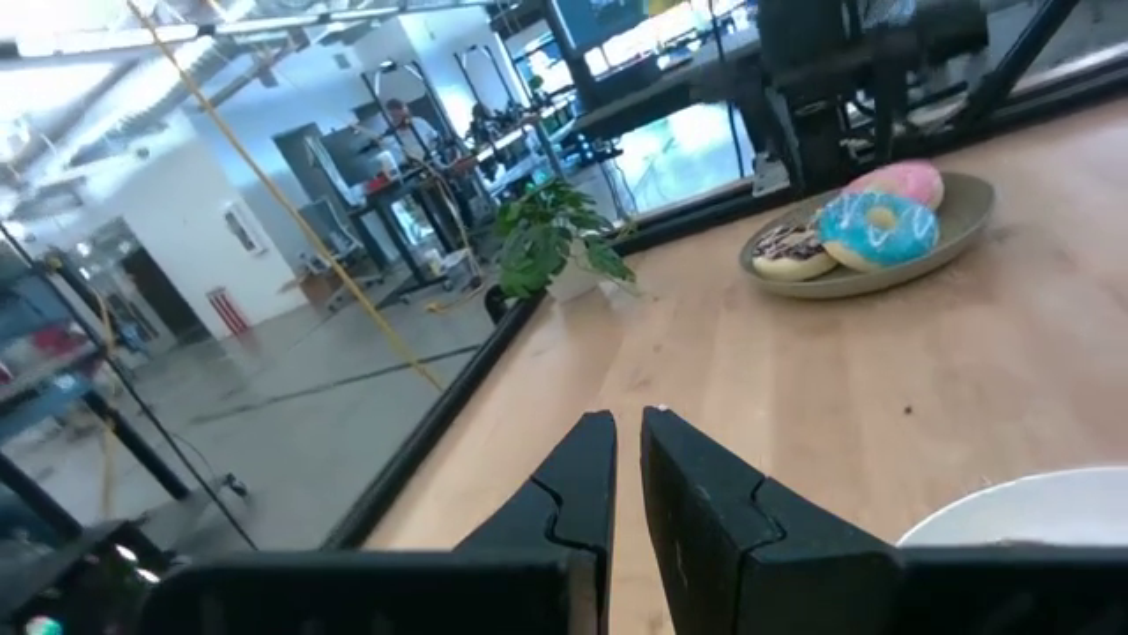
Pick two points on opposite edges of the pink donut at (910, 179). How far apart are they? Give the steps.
Real size ≈ 6.1 cm
Edges: (868, 172), (944, 189)
Apparent size = √((944 - 868)² + (189 - 172)²) = 78 px
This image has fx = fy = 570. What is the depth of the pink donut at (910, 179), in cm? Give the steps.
Depth = focal length · real size / apparent size = 570 · 6.1 / 78 = 44.6 cm
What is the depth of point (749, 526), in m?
0.062
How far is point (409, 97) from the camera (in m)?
4.415
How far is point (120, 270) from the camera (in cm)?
472.3
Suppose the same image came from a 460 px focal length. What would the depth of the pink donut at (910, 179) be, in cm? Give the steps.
Depth = focal length · real size / apparent size = 460 · 6.1 / 78 = 36.0 cm
